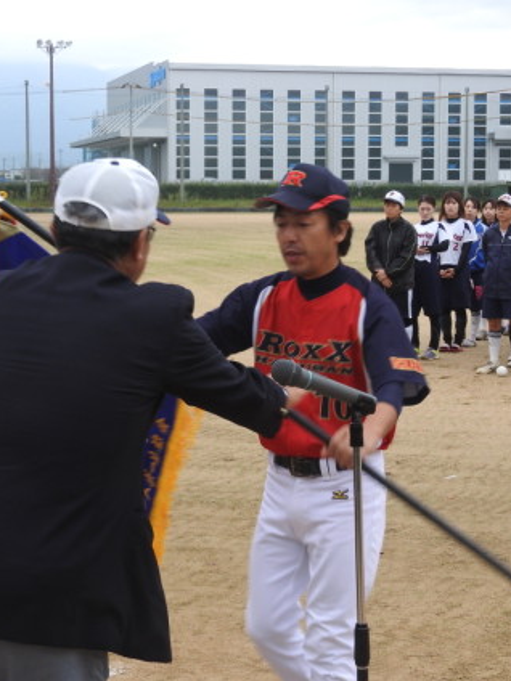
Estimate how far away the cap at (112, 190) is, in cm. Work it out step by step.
Endpoints: (54, 195), (159, 194)
True span ≈ 19.4 cm
Apparent span = √((159 - 54)² + (195 - 194)²) = 105 px
Focal length ≈ 1670 px
Distance = focal length · true span / apparent span = 1670 · 19.4 / 105 = 308.6 cm
